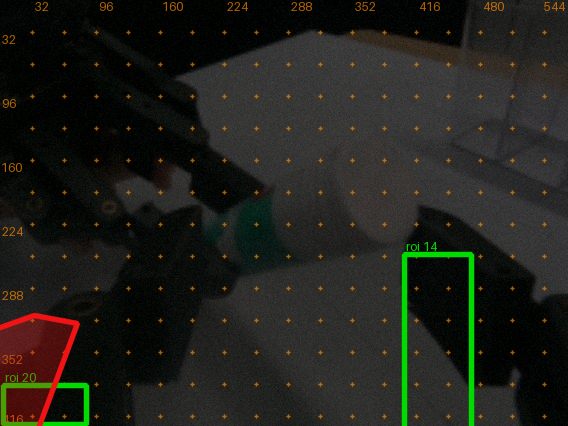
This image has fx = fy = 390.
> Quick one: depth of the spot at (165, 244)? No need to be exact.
77 mm
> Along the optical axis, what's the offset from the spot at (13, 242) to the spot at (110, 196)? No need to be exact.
-144 mm
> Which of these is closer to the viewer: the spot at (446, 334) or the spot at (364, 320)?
The spot at (446, 334)
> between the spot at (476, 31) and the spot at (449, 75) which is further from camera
The spot at (449, 75)
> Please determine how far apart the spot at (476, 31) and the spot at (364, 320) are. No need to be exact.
190 mm
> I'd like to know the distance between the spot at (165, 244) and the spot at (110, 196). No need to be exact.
59 mm
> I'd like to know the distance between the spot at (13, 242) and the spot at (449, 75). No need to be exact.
418 mm
